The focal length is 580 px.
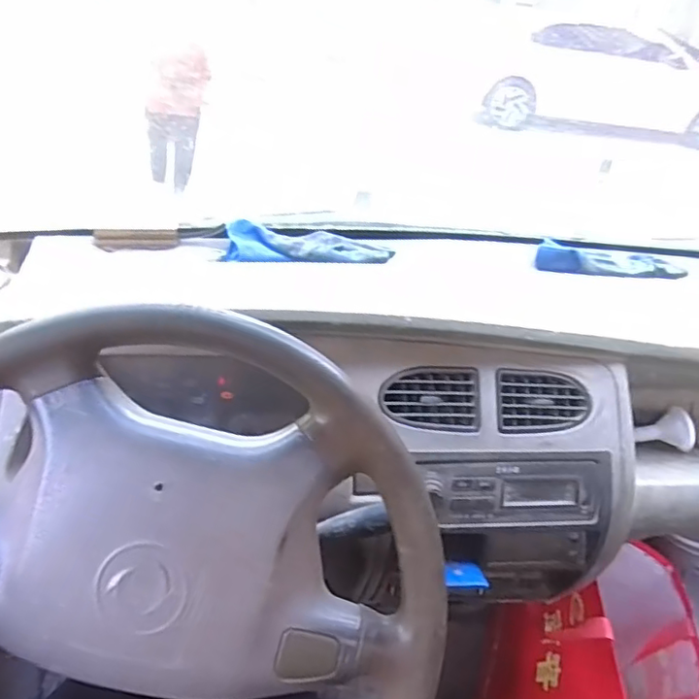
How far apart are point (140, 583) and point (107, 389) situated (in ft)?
0.388

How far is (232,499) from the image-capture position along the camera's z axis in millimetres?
346

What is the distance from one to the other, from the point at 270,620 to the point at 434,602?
0.325ft

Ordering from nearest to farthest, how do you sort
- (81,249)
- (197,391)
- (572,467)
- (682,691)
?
(572,467) < (197,391) < (81,249) < (682,691)

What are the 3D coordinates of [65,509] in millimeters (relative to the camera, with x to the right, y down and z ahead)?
(-166, 94, 340)

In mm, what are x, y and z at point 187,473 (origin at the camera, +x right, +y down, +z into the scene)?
(-96, 74, 345)

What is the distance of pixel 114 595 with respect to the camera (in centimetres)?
33.3

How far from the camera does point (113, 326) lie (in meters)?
0.353

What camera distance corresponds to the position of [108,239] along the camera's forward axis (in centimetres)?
69.3

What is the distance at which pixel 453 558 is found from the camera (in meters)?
0.547

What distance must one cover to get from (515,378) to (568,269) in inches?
9.66

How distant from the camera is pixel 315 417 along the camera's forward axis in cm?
36.8

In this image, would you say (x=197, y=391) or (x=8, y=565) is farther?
(x=197, y=391)

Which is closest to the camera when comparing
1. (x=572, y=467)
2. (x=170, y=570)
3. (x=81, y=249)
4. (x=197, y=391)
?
(x=170, y=570)

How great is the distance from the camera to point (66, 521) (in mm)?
339

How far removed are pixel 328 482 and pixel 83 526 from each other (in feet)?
0.480

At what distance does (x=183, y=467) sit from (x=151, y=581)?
0.066 metres

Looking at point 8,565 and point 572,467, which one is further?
point 572,467

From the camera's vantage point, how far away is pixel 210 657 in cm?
33.8

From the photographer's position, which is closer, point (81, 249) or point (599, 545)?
point (599, 545)

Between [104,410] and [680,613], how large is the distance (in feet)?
2.783

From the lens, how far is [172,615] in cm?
33.4

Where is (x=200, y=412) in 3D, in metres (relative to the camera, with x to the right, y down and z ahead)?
(-0.154, 0.065, 0.599)
